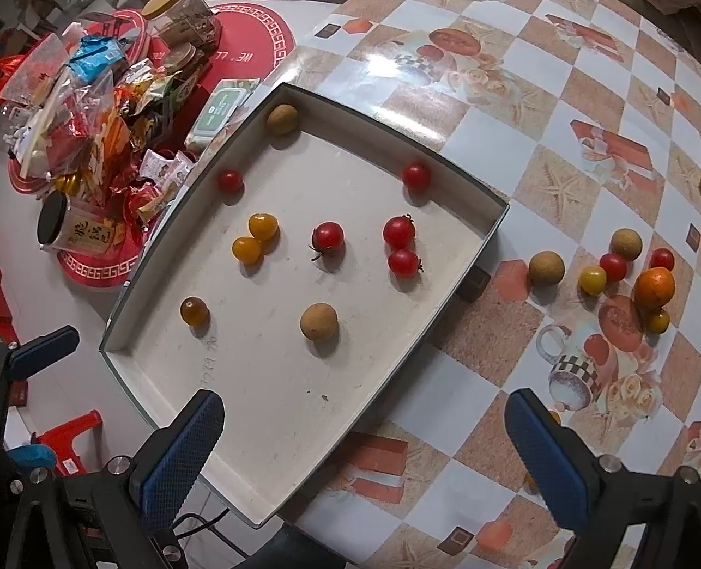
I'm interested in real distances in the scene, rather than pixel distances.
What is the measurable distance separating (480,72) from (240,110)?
23.2 cm

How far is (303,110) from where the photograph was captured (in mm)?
263

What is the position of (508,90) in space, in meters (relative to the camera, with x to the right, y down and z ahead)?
(0.139, -0.177, 0.241)

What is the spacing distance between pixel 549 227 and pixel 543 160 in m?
0.059

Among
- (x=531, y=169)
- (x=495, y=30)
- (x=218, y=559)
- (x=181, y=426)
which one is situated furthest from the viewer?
(x=218, y=559)

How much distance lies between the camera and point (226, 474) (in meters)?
0.227

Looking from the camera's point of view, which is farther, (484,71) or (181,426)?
(484,71)

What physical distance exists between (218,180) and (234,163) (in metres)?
0.021

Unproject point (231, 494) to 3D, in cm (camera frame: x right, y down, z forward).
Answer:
(-9.2, 15.8, 20.7)

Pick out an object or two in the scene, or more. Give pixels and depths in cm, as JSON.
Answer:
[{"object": "glossy table", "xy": [398, 73], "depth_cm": 26.3}]

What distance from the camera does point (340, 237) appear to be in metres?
0.229

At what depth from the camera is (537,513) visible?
7.49 inches

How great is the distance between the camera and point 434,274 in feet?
0.755

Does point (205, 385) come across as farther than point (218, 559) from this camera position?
No

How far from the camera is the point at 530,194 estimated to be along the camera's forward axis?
22.7 cm

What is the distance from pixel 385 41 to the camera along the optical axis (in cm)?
27.1

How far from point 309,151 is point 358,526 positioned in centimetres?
30.5

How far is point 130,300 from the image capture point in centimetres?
24.8
